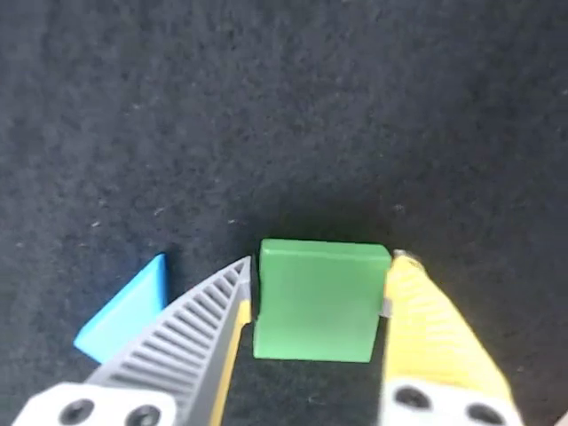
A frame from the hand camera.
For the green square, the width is 1.2 inches.
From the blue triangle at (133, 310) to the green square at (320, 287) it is 2.0 inches.
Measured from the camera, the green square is 4.1 inches away.
